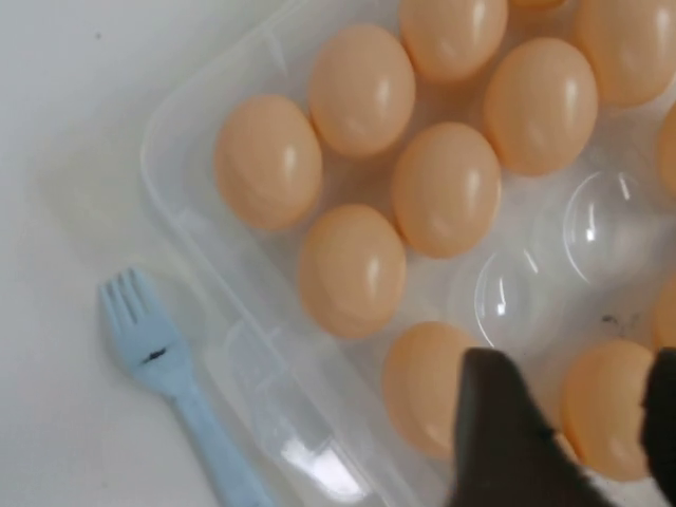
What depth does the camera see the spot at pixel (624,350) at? 24.2 cm
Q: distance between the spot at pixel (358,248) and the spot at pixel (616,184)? 12.8 cm
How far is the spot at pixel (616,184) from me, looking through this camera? 28.6 cm
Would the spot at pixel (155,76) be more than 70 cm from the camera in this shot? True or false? false
